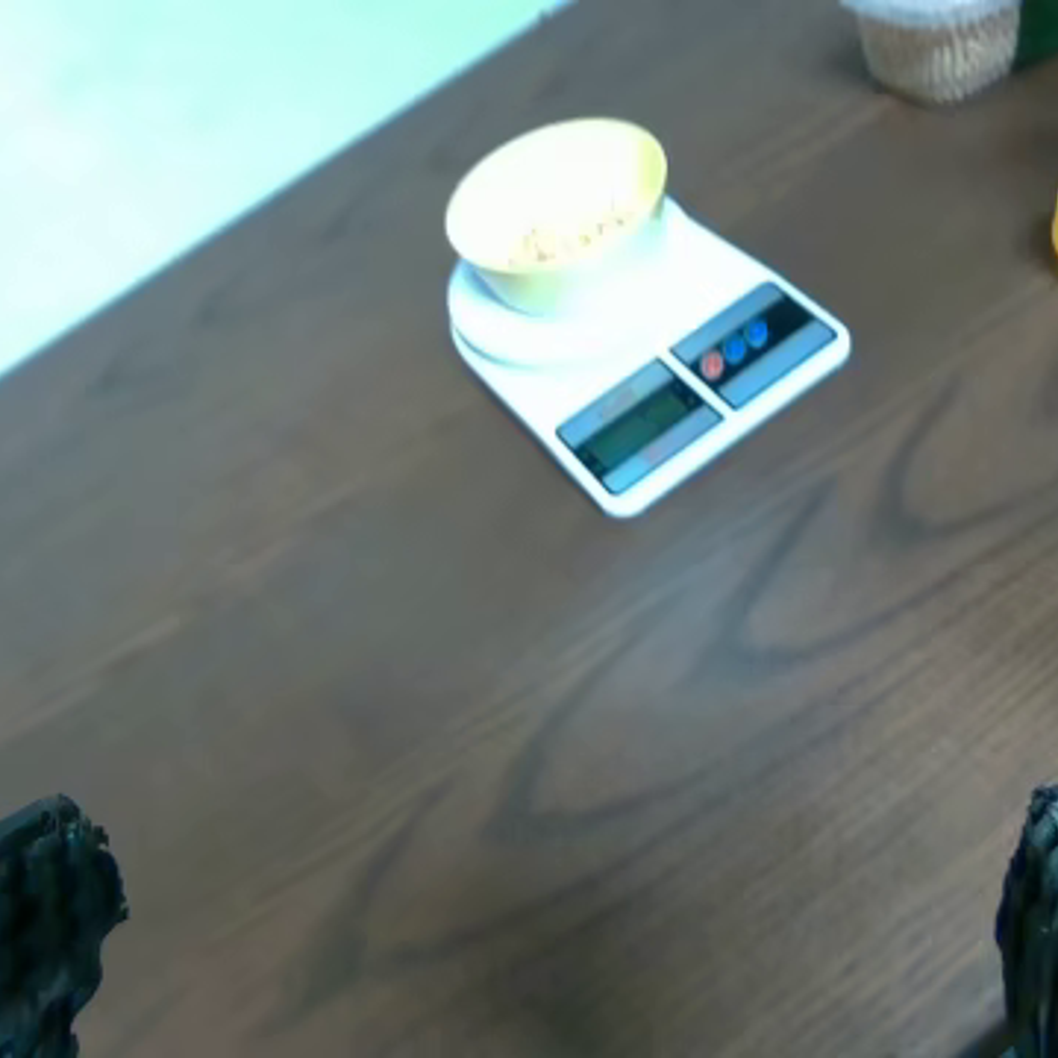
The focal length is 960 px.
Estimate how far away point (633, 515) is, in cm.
46.7
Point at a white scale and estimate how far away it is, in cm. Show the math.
Position in the image: (645, 377)
Endpoints: (516, 413), (735, 250)
Size in the image = √((735 − 516)² + (413 − 250)²) = 273 px
Real size ≈ 15.1 cm
Depth = focal length × real size / size in the image = 960 × 15.1 / 273 = 53.1 cm
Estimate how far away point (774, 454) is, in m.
0.46
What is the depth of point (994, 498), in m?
0.41
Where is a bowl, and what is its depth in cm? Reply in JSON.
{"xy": [551, 216], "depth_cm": 54.2}
